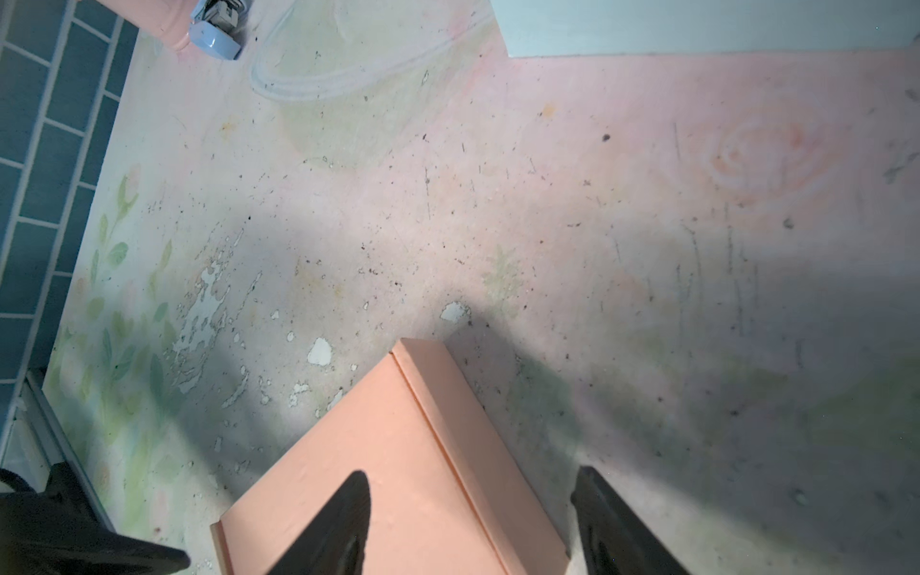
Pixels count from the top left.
Input: What is the depth gap between the gripper fingertips and the box @ (x=458, y=518), along the approach direction only? No need to be exact.
Output: 10 millimetres.
Input: Please give the horizontal and the vertical move that line up the jaws with the box @ (x=458, y=518). No need to be exact.
Output: Shift 2 millimetres to the left and 30 millimetres down.
